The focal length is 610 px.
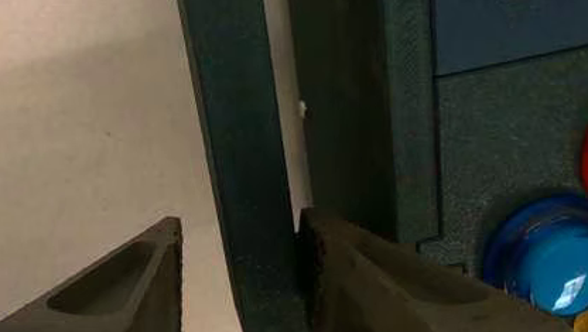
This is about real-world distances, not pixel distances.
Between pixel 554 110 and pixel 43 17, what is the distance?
5.55 inches

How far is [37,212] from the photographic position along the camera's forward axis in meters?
0.20

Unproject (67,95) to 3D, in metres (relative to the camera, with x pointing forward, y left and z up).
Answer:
(0.188, 0.073, 0.023)

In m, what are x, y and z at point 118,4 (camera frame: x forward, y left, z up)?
(0.181, 0.054, 0.050)

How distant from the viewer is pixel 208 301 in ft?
0.77

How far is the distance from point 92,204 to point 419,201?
11.6 cm

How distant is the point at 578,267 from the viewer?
0.483 ft

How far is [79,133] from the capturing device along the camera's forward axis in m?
0.20

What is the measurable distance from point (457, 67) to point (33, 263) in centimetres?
15.8

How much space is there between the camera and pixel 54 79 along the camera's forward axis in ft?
0.61

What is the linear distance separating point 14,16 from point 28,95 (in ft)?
0.08

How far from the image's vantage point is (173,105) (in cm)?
19.9

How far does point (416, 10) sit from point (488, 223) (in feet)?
0.18

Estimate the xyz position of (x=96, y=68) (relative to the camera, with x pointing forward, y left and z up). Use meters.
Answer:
(0.188, 0.063, 0.031)

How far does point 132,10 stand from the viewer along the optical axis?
0.601 feet

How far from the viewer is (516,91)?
0.444 feet

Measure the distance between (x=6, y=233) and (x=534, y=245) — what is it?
162mm

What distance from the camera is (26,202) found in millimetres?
199
